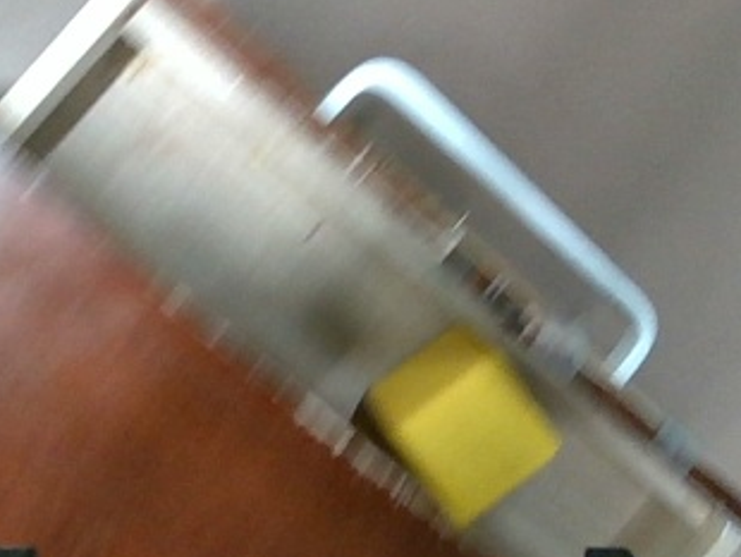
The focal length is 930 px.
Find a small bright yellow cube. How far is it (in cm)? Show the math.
Location: (455, 412)
Edges: (414, 357), (513, 486)
Apparent size = sqrt((513 - 414)^2 + (486 - 357)^2) = 163 px
Real size ≈ 6.1 cm
Distance = focal length * real size / apparent size = 930 * 6.1 / 163 = 34.8 cm
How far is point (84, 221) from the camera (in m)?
0.271
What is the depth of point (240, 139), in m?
0.320
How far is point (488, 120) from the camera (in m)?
0.510
